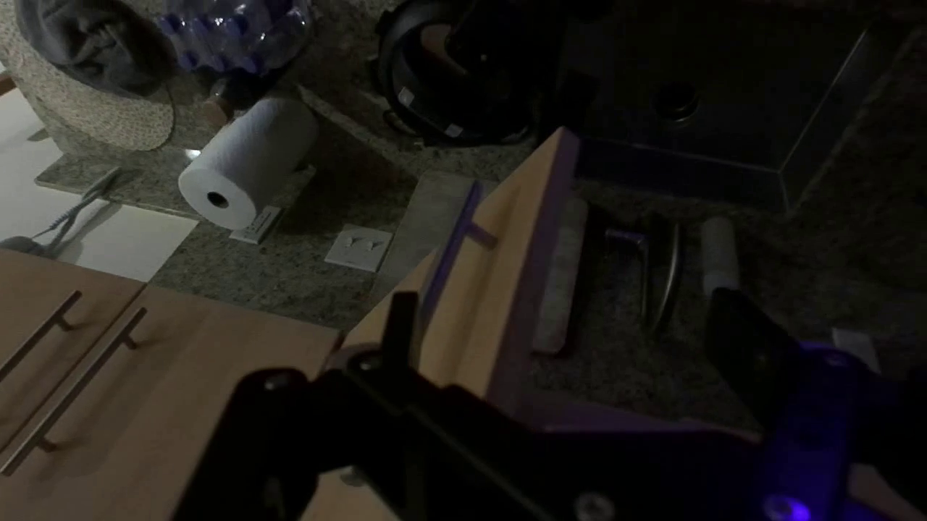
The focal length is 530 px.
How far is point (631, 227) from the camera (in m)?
1.16
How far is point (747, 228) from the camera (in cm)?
112.5
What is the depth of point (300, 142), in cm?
116.3
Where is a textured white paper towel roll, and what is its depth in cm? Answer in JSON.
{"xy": [229, 181], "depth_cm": 98.1}
